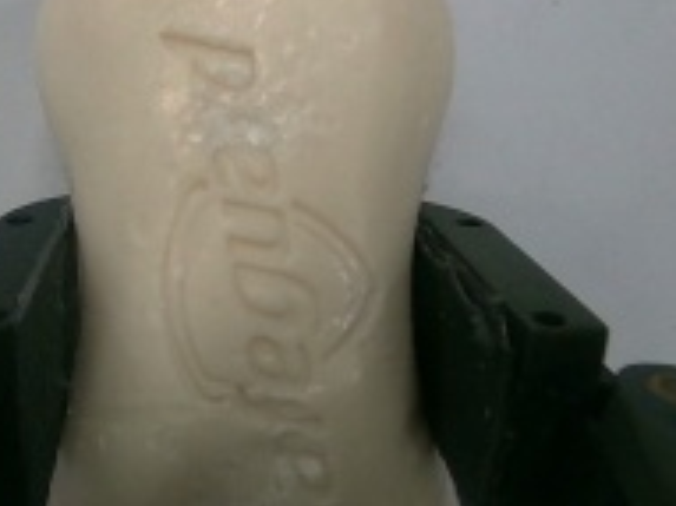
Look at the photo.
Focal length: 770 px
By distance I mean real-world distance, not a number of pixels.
[request] Can you measure point x=628, y=323 to point x=189, y=500?
[reply] 7.6 cm
[request] How far away does point x=525, y=263 sit from the point where this was shot?
[reply] 8.9 cm
[request] Point to the soap, then give the depth in centimetres. Answer "can't see it" if you can't see it.
[reply] x=260, y=295, 7.9 cm
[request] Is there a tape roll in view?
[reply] no
